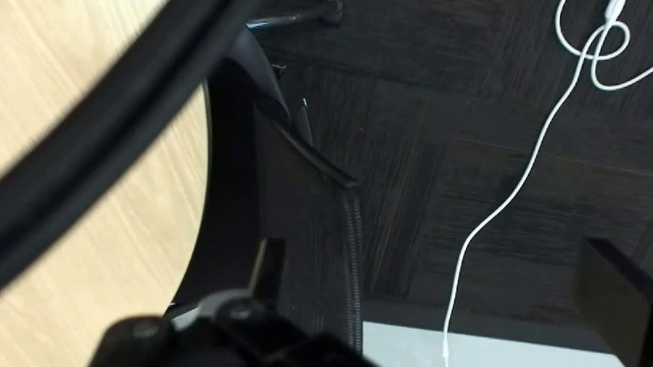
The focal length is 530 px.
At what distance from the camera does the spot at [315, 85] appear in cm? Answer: 127 centimetres
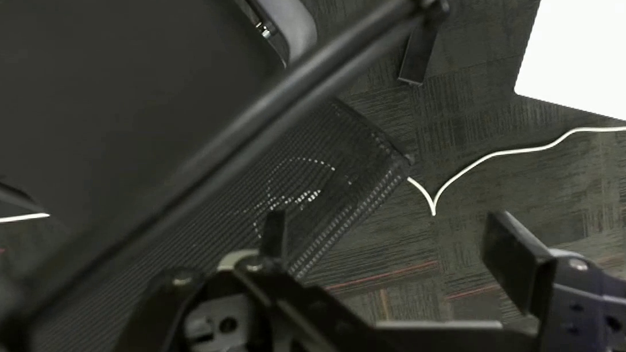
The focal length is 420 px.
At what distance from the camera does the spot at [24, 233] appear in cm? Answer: 116 centimetres
